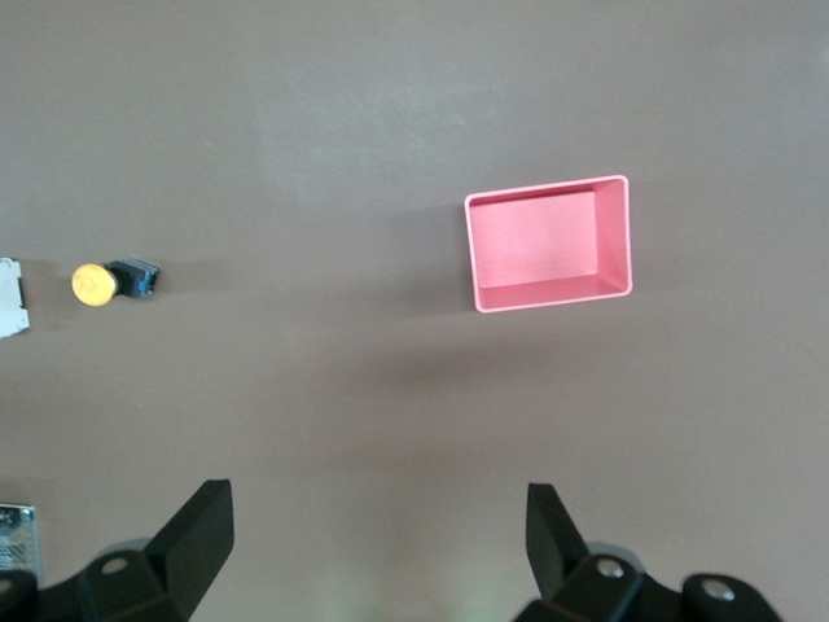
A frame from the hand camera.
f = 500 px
The yellow button seen at 93,281: how wide? Give it in cm. No need to be exact. Answer in JSON.
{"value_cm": 4}
Can you tell how far the yellow button seen at 93,281 is from the camera? Give it in cm. No need to be exact. Answer in JSON.
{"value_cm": 46}
what is distance of the pink tray seen at 548,245 to the camera
Give it in cm. No need to be exact. Answer in JSON.
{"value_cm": 52}
